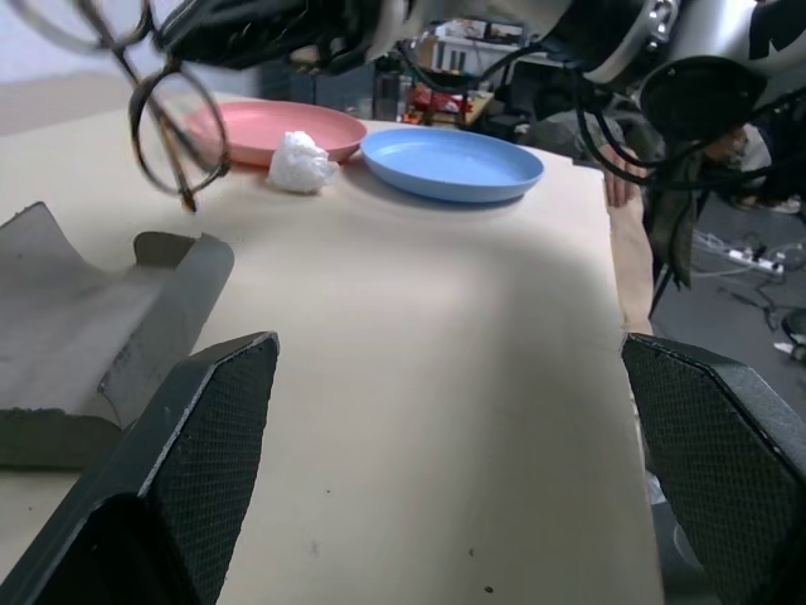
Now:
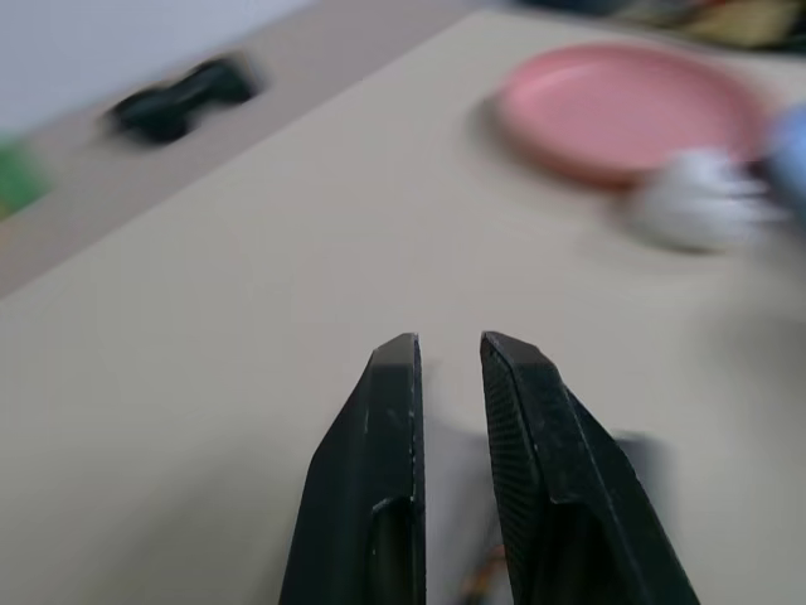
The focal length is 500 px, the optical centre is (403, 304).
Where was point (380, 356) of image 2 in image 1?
on the gripper
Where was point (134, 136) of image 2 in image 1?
out of view
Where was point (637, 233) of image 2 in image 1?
[273, 188]
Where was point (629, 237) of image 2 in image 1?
[266, 190]
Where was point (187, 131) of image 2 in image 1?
out of view
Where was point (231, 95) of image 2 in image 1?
out of view
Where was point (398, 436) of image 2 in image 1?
on the gripper
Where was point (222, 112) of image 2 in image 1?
out of view
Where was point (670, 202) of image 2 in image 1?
[284, 161]
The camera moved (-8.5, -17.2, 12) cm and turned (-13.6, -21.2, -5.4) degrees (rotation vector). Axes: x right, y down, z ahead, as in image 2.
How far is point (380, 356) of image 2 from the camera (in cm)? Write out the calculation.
In image 1: it moves with the camera, so can't triangulate
Depth: about 8.5 cm
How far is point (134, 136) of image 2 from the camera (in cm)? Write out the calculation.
In image 1: out of view, so can't triangulate
Depth: about 44.4 cm
